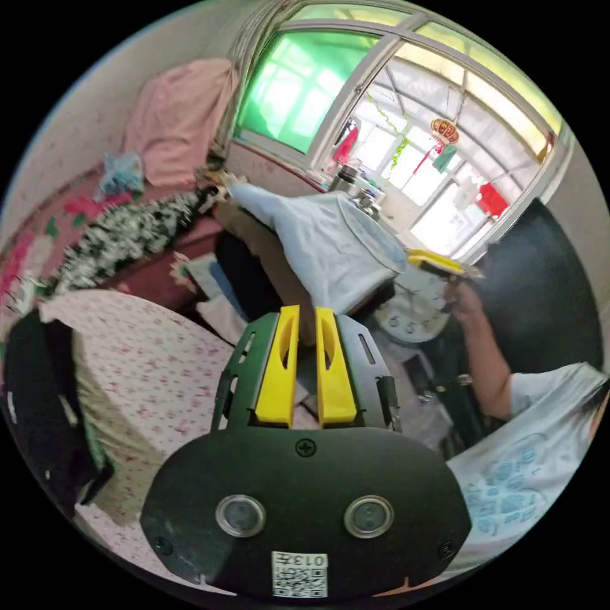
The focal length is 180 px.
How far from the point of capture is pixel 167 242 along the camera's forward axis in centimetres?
43.6

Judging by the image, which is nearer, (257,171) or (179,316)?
(179,316)

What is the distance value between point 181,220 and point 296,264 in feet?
1.87

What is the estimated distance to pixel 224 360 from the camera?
13.51 inches

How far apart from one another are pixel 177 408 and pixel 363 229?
512mm

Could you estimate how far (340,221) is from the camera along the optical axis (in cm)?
31.6

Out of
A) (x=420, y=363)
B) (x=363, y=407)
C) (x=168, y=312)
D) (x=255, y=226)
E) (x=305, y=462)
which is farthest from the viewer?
(x=420, y=363)

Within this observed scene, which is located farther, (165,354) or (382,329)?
(382,329)

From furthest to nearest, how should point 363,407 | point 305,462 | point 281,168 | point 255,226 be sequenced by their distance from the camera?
point 281,168, point 255,226, point 363,407, point 305,462

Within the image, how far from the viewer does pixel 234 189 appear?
0.814 ft

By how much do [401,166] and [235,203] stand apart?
11.032 feet

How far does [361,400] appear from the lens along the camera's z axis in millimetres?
65

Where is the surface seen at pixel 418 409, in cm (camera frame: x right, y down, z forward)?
(35.4, 31.3, 45.0)

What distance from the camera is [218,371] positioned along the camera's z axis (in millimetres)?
326

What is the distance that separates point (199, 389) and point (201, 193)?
0.78 m

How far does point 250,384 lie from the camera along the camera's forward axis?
7.1 centimetres

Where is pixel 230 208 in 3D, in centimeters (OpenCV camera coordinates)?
(-13.1, -17.5, 26.3)

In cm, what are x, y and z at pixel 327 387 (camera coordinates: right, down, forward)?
(0.9, 3.2, 7.1)

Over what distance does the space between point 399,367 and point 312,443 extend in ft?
1.84

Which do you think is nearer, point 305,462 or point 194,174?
point 305,462

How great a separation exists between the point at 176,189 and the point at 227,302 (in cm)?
82.4

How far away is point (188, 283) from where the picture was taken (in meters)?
0.41

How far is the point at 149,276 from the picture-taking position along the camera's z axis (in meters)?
0.36
